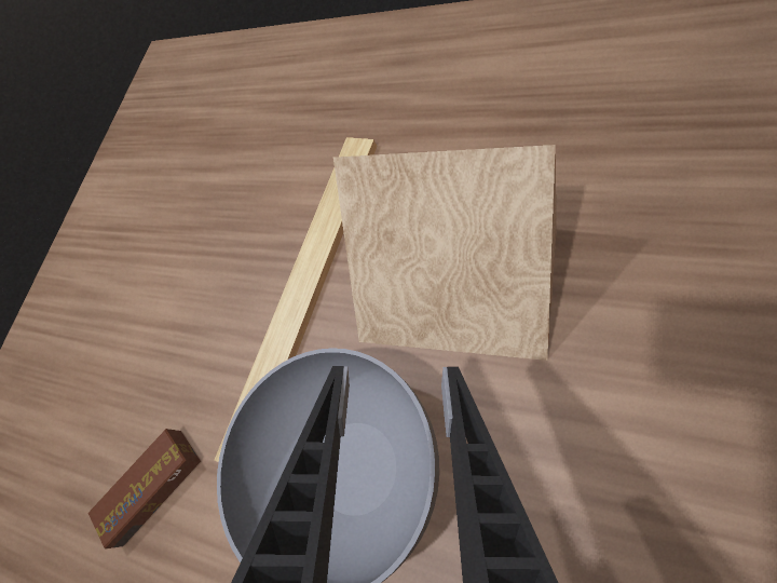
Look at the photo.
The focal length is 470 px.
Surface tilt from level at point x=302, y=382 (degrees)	64
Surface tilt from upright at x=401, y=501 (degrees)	55
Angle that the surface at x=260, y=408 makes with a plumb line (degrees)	12
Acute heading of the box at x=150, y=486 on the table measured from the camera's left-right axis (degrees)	45
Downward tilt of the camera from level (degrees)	61
